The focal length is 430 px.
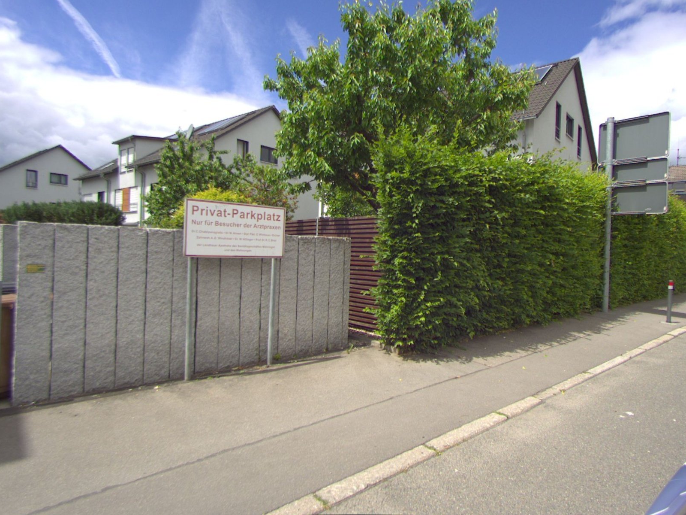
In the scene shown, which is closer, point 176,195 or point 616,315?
point 616,315

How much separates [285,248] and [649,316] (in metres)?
9.03

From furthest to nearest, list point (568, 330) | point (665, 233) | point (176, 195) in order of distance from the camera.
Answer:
1. point (176, 195)
2. point (665, 233)
3. point (568, 330)

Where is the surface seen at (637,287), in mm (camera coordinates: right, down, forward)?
(8469, 833, 11961)

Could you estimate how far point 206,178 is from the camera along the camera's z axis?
66.3ft

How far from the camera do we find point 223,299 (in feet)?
16.5

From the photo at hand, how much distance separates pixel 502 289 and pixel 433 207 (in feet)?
6.92

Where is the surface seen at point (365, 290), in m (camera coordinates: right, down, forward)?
(0.33, 0.45, 6.04)

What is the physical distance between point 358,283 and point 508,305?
263 cm

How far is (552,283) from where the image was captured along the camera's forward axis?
27.7 ft

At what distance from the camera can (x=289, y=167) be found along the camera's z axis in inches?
328

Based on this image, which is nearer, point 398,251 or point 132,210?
point 398,251

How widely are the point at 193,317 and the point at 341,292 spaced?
10.2ft

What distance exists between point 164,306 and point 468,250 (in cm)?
429

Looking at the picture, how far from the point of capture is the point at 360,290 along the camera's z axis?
721 cm

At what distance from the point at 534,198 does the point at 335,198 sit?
9.55m

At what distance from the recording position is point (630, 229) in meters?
11.2

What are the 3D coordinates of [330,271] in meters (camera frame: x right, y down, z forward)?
(-0.17, 0.18, 5.94)

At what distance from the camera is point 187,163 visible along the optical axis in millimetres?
21821

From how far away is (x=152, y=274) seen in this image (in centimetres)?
455

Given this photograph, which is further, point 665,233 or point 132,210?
point 132,210

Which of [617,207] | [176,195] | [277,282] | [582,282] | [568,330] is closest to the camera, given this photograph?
[277,282]

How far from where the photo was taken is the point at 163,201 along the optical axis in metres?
20.1
